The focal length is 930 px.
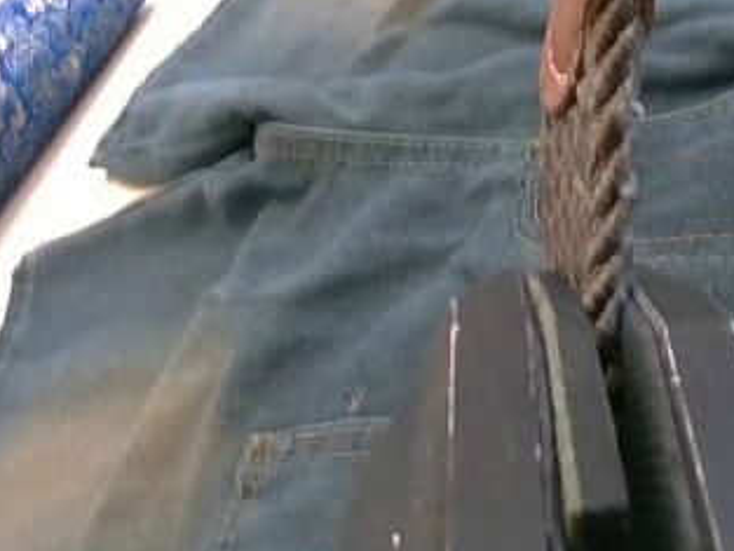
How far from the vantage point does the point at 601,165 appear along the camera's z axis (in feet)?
0.28

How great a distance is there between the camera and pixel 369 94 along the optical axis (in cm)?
31.7

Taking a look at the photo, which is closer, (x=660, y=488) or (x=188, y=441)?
(x=660, y=488)

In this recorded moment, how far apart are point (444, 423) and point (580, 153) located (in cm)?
3.7

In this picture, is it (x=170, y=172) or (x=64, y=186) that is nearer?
(x=170, y=172)

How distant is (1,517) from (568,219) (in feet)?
1.00

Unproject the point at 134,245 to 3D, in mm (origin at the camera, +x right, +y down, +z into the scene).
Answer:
(-93, -13, 391)

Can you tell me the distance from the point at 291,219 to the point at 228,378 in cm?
6.0

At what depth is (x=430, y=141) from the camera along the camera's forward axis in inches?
11.24

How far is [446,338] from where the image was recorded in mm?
76

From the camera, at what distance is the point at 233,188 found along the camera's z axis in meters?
0.35

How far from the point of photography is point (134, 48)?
580mm

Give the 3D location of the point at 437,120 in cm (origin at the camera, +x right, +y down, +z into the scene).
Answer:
(2.2, -4.9, 28.9)

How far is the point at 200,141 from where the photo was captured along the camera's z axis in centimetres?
39.2

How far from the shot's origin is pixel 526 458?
0.206 ft

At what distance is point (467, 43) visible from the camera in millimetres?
309

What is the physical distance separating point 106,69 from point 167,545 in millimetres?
396

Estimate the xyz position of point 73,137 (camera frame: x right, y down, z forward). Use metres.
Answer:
(-0.166, -0.080, 0.559)

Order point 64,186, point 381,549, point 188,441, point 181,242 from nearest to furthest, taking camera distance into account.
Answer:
point 381,549 → point 188,441 → point 181,242 → point 64,186

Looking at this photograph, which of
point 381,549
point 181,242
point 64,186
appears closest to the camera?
point 381,549

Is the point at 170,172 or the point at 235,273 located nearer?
the point at 235,273

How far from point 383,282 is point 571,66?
0.17 meters
